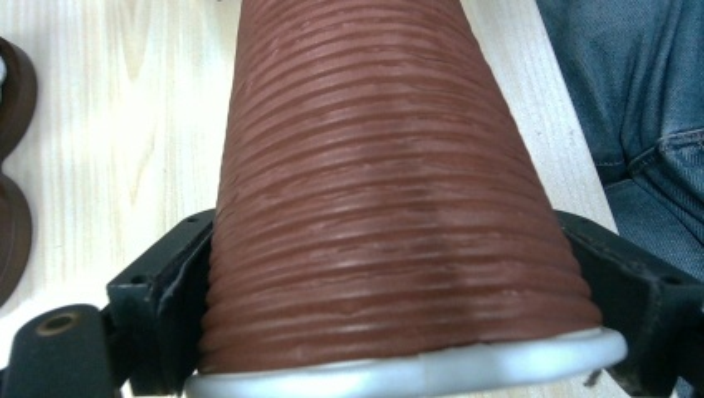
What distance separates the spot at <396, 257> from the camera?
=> roughly 0.050 m
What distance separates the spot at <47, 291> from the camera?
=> roughly 0.219 m
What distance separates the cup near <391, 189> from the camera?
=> roughly 0.054 m
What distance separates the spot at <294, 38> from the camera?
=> roughly 0.072 m
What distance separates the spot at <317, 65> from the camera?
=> roughly 0.066 m
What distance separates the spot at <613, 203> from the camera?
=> roughly 0.259 m
